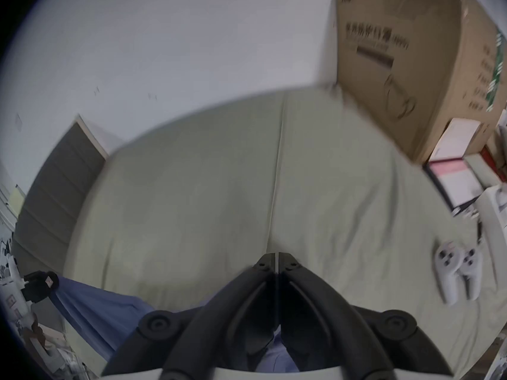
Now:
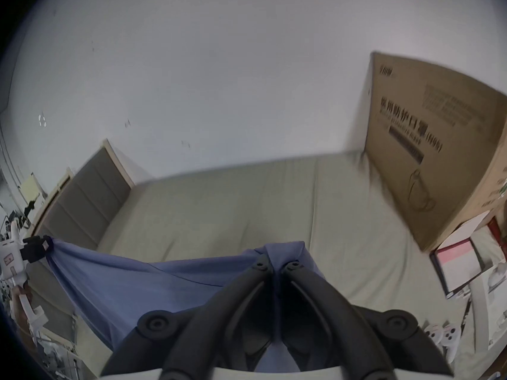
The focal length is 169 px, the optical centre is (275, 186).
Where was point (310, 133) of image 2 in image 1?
[277, 66]
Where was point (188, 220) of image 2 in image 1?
[154, 163]
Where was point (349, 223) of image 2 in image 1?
[322, 135]
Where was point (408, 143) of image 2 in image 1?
[377, 54]
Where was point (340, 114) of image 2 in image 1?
[305, 45]
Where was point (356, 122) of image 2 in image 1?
[324, 53]
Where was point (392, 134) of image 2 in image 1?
[360, 52]
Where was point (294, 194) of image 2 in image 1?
[261, 118]
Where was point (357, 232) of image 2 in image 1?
[332, 142]
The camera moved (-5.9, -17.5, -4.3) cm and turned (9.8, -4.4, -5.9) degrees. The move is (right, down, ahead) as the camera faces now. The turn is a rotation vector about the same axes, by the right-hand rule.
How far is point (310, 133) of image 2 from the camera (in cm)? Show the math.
Match in image 1: (277, 66)
Lens distortion: too large to triangulate
Depth ≈ 77.9 cm
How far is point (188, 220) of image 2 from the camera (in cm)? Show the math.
Match in image 1: (154, 163)
Lens distortion: too large to triangulate
Depth ≈ 62.4 cm
